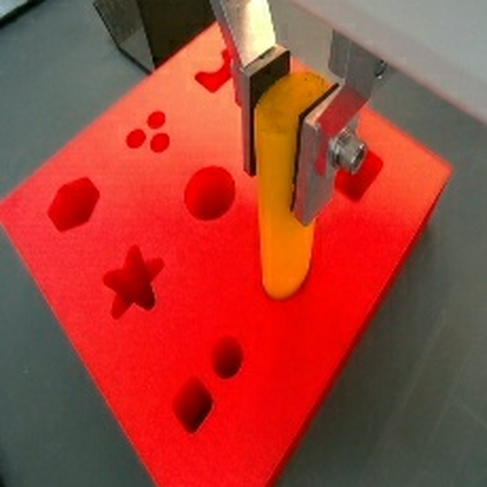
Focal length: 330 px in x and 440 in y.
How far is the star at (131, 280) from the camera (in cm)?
19.9
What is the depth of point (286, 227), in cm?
14.8
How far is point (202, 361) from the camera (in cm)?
18.0
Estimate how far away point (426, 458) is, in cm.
19.9
